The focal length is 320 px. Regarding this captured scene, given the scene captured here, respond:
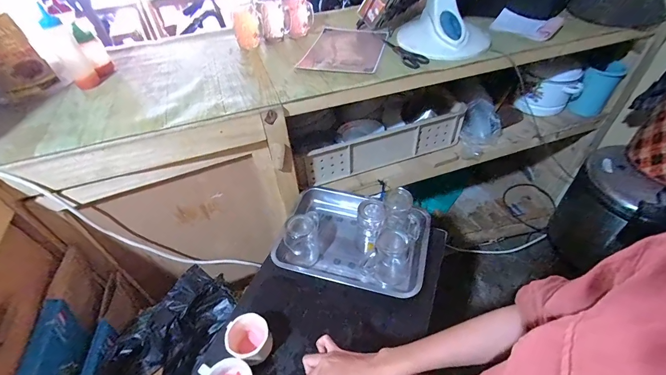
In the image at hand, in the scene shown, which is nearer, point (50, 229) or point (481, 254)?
point (50, 229)

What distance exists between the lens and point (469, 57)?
831mm

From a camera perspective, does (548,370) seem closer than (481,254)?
Yes

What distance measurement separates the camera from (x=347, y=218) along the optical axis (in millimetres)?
841

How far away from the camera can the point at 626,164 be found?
1.011 metres

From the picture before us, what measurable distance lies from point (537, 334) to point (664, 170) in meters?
1.049

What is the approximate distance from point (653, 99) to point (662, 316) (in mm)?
1215

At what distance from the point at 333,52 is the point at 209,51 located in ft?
1.249

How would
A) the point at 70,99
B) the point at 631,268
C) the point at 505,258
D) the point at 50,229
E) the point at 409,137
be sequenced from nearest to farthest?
the point at 631,268, the point at 50,229, the point at 70,99, the point at 409,137, the point at 505,258

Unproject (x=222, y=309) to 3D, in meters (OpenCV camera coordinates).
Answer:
(-0.257, 0.285, 0.740)

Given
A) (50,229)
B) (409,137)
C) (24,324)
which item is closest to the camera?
(24,324)

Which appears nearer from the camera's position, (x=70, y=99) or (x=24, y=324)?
(x=24, y=324)

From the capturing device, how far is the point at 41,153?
2.081 feet

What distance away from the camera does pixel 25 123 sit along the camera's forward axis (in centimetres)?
73.4

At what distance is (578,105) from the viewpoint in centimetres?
127.0

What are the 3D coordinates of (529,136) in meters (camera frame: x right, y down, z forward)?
(0.736, -0.192, 1.187)

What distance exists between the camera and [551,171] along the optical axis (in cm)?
154.7

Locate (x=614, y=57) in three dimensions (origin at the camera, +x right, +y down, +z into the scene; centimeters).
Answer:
(98.8, -45.7, 111.5)

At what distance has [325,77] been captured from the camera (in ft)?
2.605

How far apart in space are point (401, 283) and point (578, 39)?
0.943m

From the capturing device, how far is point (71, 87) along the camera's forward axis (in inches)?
32.86

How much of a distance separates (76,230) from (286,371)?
604 millimetres

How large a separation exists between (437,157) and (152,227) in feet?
2.897
